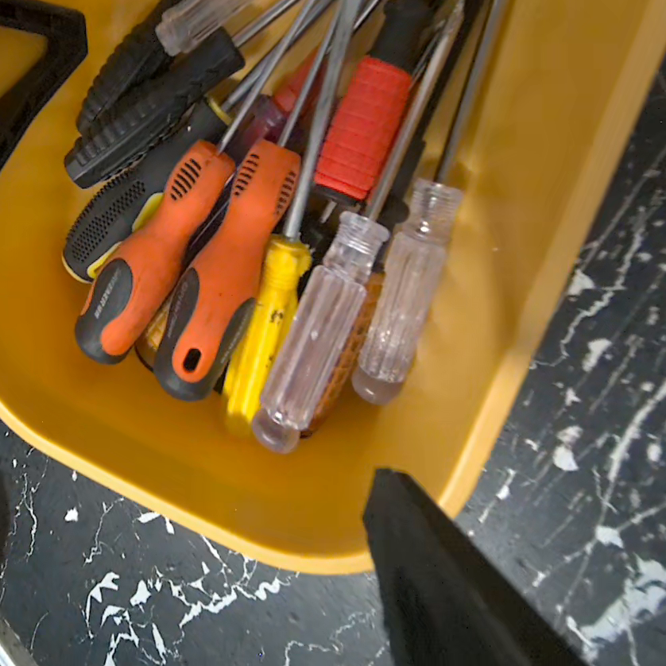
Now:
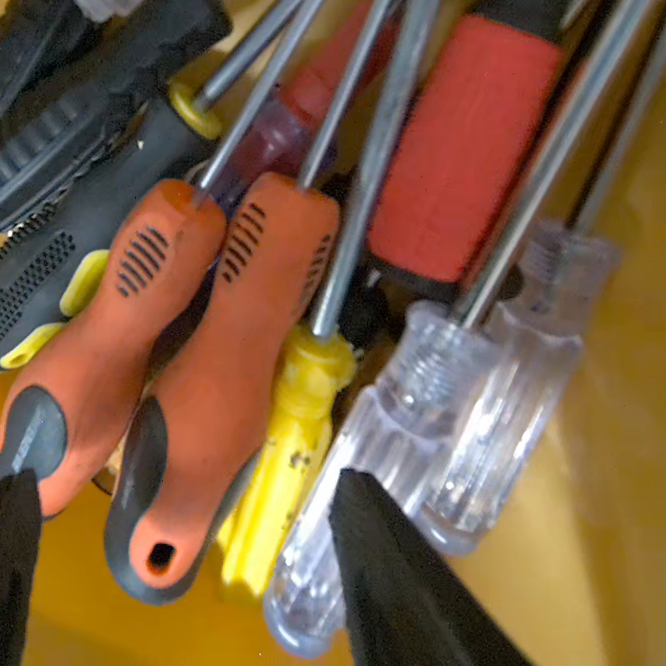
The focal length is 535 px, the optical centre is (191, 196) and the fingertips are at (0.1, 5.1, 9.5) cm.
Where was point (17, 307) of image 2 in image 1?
[106, 227]
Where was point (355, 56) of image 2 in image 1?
[302, 86]
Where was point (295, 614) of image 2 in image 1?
[271, 421]
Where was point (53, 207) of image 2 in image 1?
[133, 167]
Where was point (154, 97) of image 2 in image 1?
[199, 101]
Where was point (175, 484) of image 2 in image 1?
[202, 310]
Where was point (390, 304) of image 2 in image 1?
[330, 227]
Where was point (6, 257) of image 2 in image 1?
[100, 198]
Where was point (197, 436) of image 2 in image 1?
[216, 281]
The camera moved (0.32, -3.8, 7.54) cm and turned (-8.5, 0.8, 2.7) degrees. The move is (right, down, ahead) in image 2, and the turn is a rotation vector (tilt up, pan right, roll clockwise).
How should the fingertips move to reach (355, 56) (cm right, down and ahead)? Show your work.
Match in image 1: (302, 86)
Lens distortion: small
Without the rotation = (302, 86) rotated by (8.5, -0.8, -2.7) degrees = (291, -5)
Disparity in x = 291 - 355 = -64 px
Pixels from centre = 291 - 191 = 100 px
Depth = (focal length * move right - pixels from centre * move ahead) / disparity = (535 * 0.32 - 100 * 7.54) / (-64) = (171.2 - 754) / (-64) = -582.8 / (-64) = 9.1 cm
Right of the camera: about 2.8 cm
Down from the camera: about -2.2 cm
From the fingertips = (right, down, depth) - fingertips = (2.8, -2.2, 9.1) - (0.1, 5.1, 9.5) = (2.7, -7.3, -0.4) cm
Between the fingers? no
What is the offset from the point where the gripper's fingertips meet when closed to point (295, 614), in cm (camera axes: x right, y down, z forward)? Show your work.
Match in image 1: (271, 421)
Lens distortion: small
Without the rotation = (271, 421) rotated by (8.5, -0.8, -2.7) degrees = (268, 329)
Disparity in y = 329 - 614 = -285 px
Pixels from centre = 329 - 196 = 133 px
Depth = (focal length * move down - pixels from centre * move ahead) / disparity = (535 * (-3.8) - 133 * 7.54) / (-285) = (-2033 - 1002.82) / (-285) = -3035.82 / (-285) = 10.7 cm
Right of the camera: about 2.1 cm
Down from the camera: about 7.8 cm
From the fingertips = (right, down, depth) - fingertips = (2.1, 7.8, 10.7) - (0.1, 5.1, 9.5) = (2.0, 2.7, 1.2) cm
Between the fingers? no
